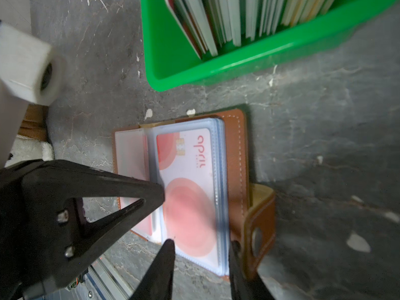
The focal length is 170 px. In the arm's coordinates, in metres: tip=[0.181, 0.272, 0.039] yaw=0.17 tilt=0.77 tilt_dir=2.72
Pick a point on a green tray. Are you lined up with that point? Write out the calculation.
Green tray: at (207, 69)
Spot straight below the gripper: (216, 234)
Gap right in the image ≈ 0.014 m (as if seen from straight overhead; perspective puts the point's pixel left of the landing spot)
Gap up in the image ≈ 0.083 m
Image right, in the arm's axes = (cos(yaw), sin(yaw)) = (cos(0.17), sin(0.17)) = (0.986, 0.169)
Image up, in the arm's axes = (-sin(yaw), cos(yaw)) = (-0.169, 0.986)
Move = gap right × image right + gap up × image up = 0.014 × (0.986, 0.169) + 0.083 × (-0.169, 0.986) = (0.000, 0.084) m
Goal = tip + move = (0.181, 0.272) + (0.000, 0.084) = (0.181, 0.356) m
Distance to move = √(0.000² + 0.084²) = 0.084 m
Lined up (within 0.02 m)? 0.084 ≥ 0.02, so no
